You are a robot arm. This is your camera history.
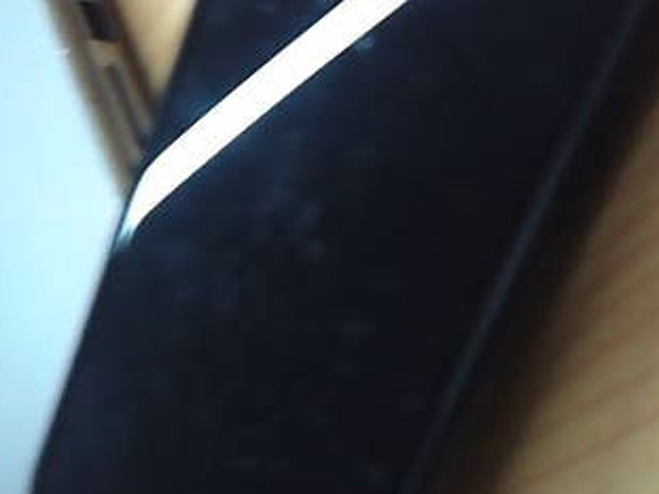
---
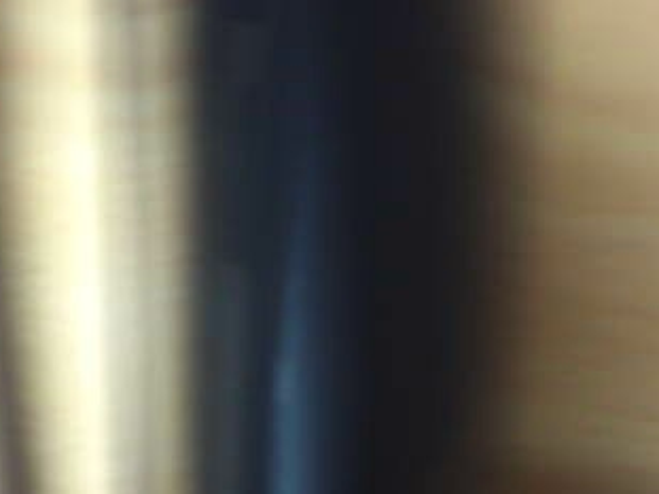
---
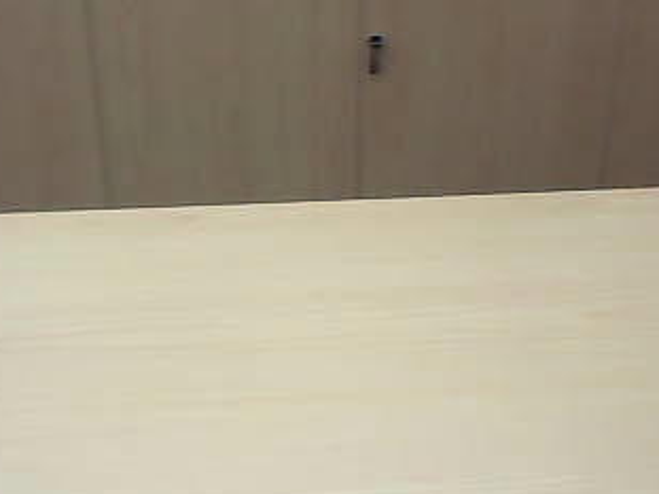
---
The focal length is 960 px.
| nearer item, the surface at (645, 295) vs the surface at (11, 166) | surface at (645, 295) |
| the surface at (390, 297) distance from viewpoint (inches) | 22.6 |
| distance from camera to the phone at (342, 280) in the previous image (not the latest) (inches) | 4.5 |
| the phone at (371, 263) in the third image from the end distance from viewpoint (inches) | 5.3 |
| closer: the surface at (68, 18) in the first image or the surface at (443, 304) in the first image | surface at (443, 304) in the first image |
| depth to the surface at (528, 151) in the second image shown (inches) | 4.0 |
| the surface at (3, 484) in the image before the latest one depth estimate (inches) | 5.5 |
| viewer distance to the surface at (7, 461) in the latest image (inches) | 16.5 |
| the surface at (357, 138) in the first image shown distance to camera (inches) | 5.4 |
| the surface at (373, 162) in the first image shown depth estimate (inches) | 5.3 |
